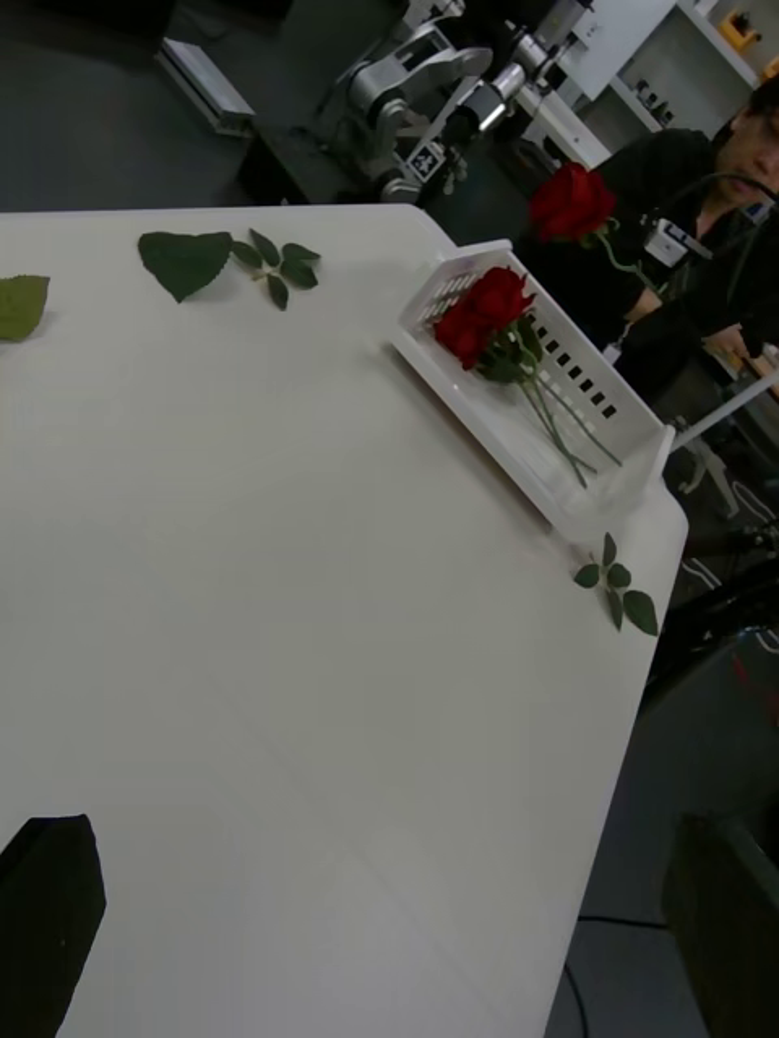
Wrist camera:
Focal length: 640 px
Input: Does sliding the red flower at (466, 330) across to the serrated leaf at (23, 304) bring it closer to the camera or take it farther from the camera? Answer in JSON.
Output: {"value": "closer"}
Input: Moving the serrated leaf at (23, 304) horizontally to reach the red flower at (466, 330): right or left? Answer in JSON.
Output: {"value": "right"}
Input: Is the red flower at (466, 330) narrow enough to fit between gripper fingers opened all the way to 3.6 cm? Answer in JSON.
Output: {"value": false}
